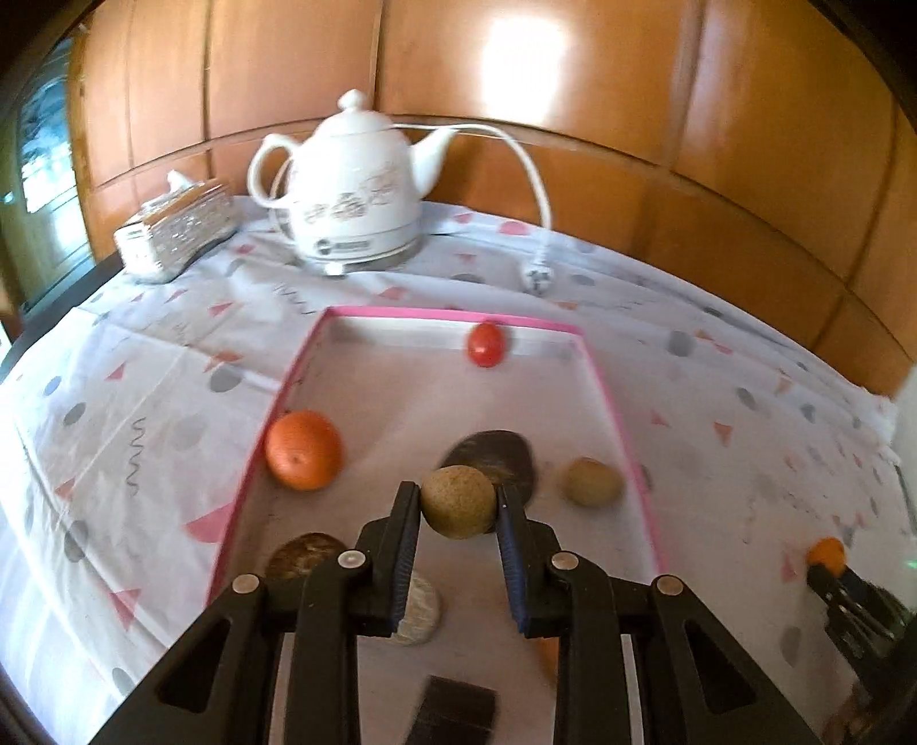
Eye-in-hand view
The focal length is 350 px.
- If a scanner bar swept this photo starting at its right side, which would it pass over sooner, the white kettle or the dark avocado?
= the dark avocado
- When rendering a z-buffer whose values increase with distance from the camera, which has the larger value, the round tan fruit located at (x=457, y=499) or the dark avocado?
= the dark avocado
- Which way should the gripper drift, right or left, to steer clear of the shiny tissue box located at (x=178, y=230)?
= right
